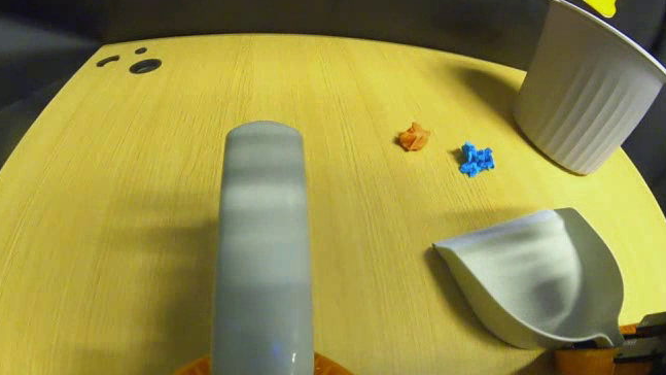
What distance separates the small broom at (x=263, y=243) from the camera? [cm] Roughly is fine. 12cm
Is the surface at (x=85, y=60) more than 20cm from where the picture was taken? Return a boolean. True
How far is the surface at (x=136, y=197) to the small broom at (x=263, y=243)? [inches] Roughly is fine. 9in
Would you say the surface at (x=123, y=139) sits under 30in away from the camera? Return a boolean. True
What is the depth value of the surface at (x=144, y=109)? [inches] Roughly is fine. 15in
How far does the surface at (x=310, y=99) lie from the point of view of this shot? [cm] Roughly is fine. 43cm
